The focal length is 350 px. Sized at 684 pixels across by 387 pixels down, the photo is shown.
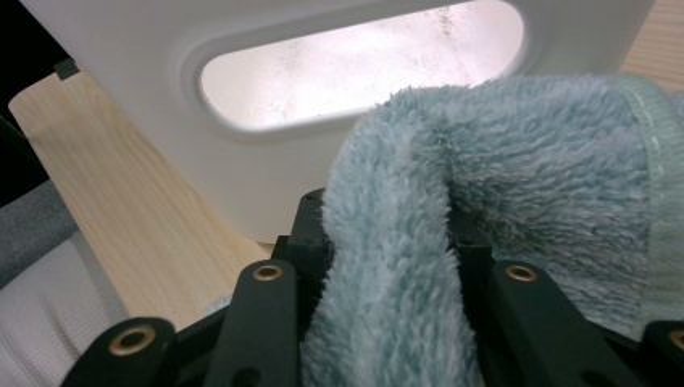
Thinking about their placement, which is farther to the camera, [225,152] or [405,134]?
[225,152]

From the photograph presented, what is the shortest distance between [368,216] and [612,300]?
0.211 feet

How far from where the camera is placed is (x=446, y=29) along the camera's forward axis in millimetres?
261

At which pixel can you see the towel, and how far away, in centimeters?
(499,162), 8.1 centimeters

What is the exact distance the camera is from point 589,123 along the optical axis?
0.080 m

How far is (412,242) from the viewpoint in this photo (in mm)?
67

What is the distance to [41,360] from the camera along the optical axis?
224mm

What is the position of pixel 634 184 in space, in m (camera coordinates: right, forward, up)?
(0.064, 0.076, 0.002)

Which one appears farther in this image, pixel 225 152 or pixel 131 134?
pixel 131 134

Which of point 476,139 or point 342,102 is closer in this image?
point 476,139

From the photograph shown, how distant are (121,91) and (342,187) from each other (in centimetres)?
8.0

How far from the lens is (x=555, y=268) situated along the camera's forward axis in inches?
3.42

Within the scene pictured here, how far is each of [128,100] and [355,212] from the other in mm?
86

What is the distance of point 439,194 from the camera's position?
76 millimetres

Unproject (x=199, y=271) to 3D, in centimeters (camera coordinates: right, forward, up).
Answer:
(-7.6, 18.7, -4.2)

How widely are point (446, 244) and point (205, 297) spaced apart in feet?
0.473

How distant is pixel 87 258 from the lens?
0.269 metres

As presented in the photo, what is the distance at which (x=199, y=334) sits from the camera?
0.216ft
